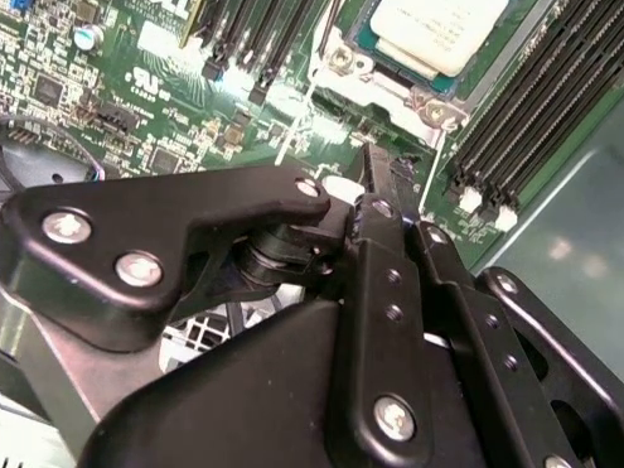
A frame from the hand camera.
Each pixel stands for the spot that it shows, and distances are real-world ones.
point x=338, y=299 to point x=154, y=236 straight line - 38 mm
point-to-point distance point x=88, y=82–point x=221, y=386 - 200 mm
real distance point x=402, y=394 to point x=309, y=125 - 173 mm
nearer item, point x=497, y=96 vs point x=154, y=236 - Point x=154, y=236
